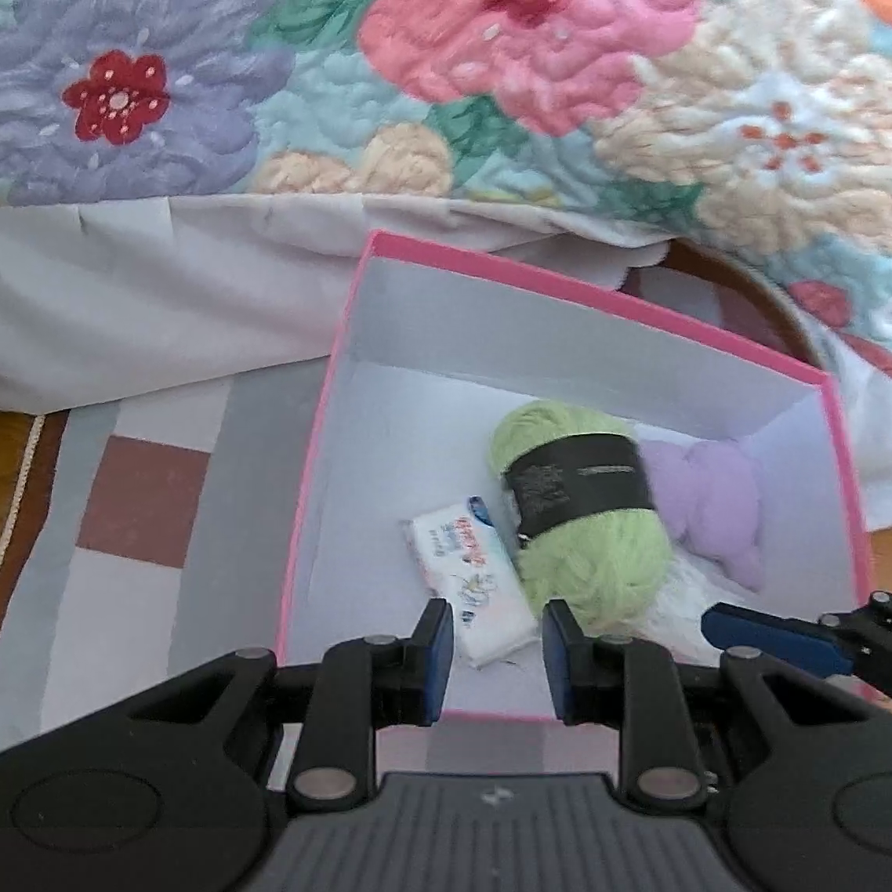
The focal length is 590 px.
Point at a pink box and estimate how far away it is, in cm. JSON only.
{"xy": [845, 496], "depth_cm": 29.3}
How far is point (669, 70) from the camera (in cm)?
19.9
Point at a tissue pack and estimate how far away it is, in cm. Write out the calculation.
Position in the image: (470, 580)
Edge pixels: (439, 509), (508, 659)
Apparent size = √((508 − 439)² + (659 − 509)²) = 165 px
Actual size ≈ 8.5 cm
Distance = focal length × actual size ÷ apparent size = 590 × 8.5 ÷ 165 = 30.4 cm
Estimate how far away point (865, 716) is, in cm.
6.7
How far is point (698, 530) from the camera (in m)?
0.340
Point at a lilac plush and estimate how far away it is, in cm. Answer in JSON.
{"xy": [719, 504], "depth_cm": 34.2}
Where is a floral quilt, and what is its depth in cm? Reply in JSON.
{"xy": [488, 96], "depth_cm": 24.4}
